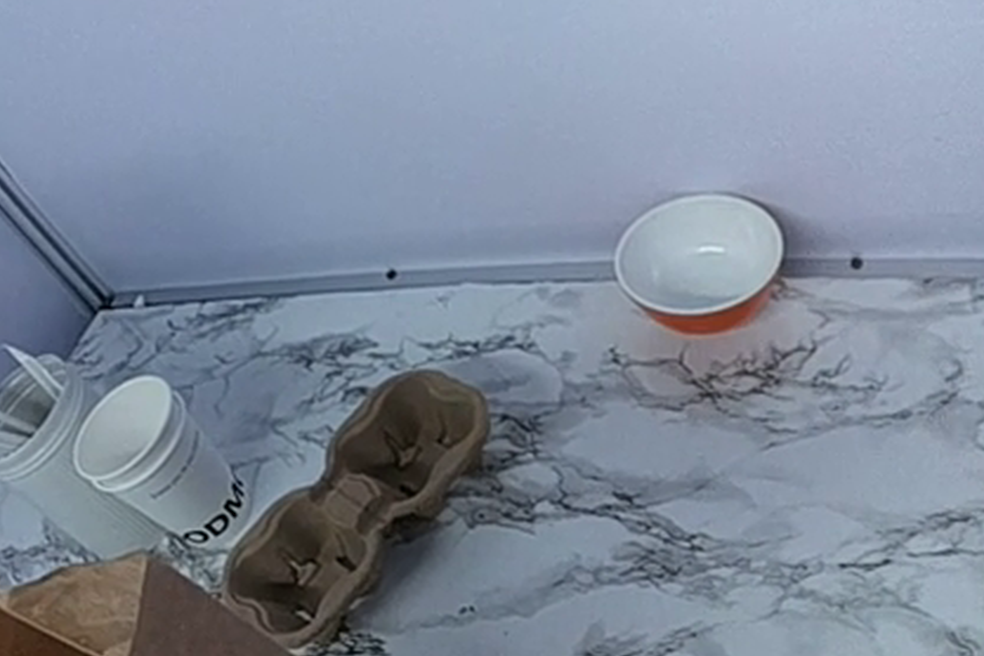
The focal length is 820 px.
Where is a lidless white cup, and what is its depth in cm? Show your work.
Location: (140, 449)
Opposite edges: (131, 506), (203, 434)
Apparent span = √((203 - 131)² + (506 - 434)²) = 102 px
Actual span ≈ 7.2 cm
Distance from the camera = focal length · actual span / apparent span = 820 · 7.2 / 102 = 57.9 cm
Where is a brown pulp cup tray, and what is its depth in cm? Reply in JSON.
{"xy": [307, 558], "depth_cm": 55.6}
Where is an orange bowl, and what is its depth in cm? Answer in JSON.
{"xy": [702, 260], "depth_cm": 54.8}
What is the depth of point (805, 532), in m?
0.425
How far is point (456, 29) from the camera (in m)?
0.519
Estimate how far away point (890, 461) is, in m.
0.424
